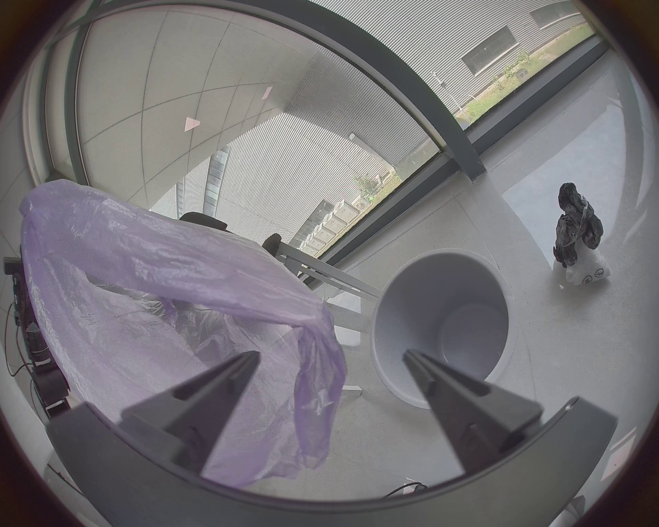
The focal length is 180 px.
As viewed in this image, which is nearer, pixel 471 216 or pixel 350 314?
pixel 471 216

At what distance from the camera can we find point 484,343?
28.4cm

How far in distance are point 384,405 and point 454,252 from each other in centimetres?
46.7

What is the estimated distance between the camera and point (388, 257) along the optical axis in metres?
0.68

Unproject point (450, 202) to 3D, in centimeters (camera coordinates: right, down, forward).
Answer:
(40.8, -20.6, 51.0)

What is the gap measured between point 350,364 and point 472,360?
1.385 ft

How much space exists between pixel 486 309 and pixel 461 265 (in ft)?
0.63

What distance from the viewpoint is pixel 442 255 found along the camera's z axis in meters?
0.24

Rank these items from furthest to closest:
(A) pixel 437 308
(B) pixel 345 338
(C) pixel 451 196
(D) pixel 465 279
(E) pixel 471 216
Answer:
(B) pixel 345 338 → (C) pixel 451 196 → (E) pixel 471 216 → (A) pixel 437 308 → (D) pixel 465 279

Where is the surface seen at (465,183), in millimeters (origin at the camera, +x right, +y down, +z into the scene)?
(456, -271, 474)

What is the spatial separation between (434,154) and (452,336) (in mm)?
622

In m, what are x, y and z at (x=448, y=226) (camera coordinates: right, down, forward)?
(0.377, -0.117, 0.491)

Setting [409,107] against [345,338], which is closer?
[409,107]

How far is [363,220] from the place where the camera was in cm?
83.6

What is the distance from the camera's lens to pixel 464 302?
0.34 m

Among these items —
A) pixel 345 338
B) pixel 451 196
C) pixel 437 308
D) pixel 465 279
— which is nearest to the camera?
pixel 465 279

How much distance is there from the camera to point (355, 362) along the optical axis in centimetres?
59.4

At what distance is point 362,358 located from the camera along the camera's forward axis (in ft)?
1.89

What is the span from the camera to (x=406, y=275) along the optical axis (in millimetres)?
301

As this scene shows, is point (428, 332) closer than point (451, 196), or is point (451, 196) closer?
point (428, 332)

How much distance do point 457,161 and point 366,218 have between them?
18.15 inches

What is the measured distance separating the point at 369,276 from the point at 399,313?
0.41 meters

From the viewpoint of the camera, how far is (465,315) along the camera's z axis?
0.35 metres
